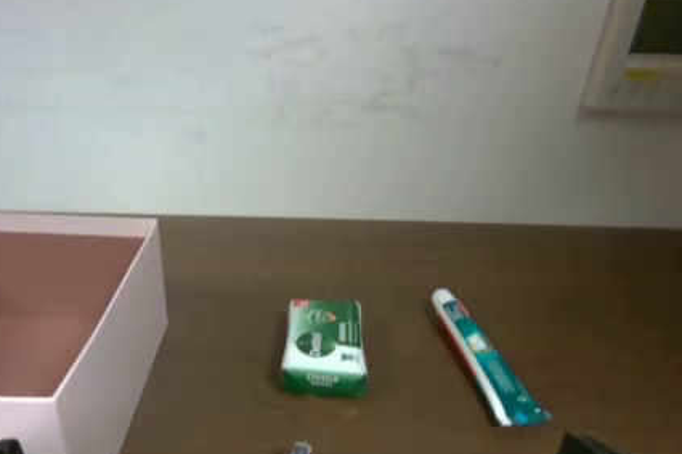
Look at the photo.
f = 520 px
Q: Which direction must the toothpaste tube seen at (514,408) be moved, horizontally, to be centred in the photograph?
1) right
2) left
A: 2) left
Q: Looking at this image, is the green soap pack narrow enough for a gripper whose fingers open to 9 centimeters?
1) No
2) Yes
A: 2) Yes
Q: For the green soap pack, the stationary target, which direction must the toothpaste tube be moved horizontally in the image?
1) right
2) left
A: 2) left
